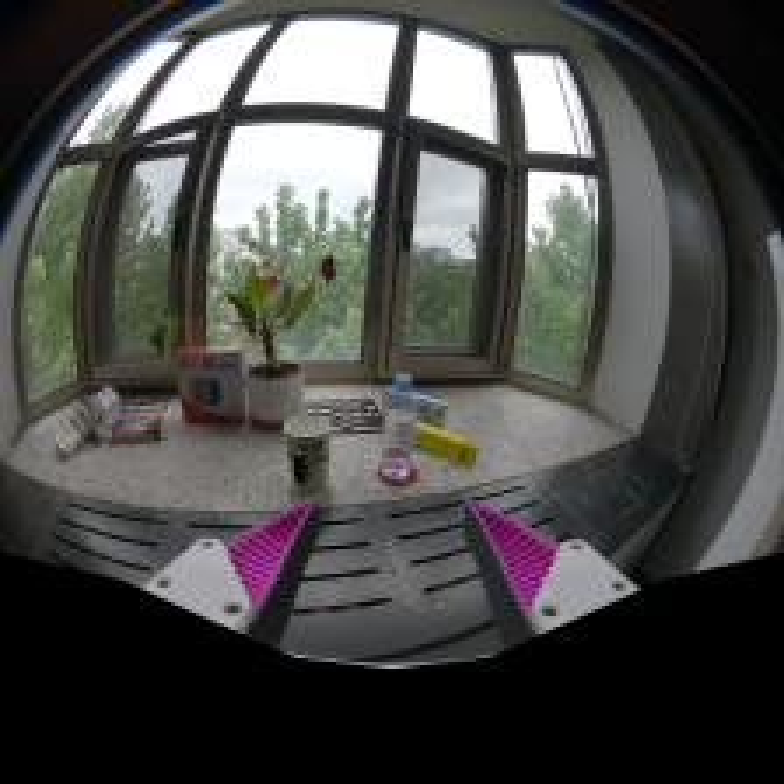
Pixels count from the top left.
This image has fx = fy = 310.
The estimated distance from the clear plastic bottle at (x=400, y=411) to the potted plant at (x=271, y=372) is 16.7 inches.
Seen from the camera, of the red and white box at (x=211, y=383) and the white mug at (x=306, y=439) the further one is the red and white box.
